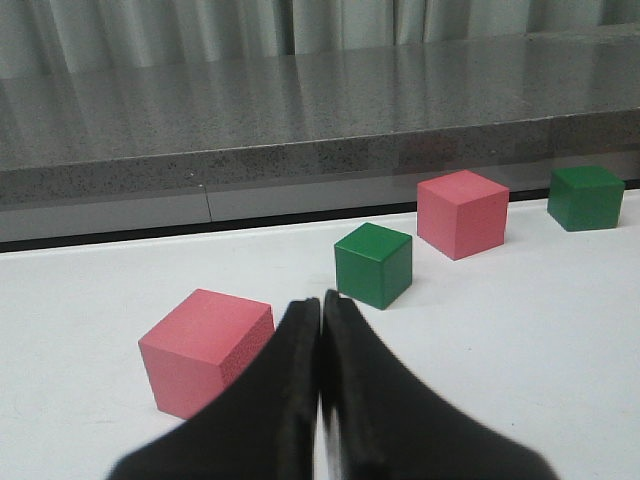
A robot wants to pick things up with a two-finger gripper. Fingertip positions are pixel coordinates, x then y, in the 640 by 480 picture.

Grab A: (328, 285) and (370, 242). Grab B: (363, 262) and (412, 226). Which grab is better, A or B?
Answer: A

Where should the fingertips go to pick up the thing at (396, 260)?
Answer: [[327, 264], [426, 276]]

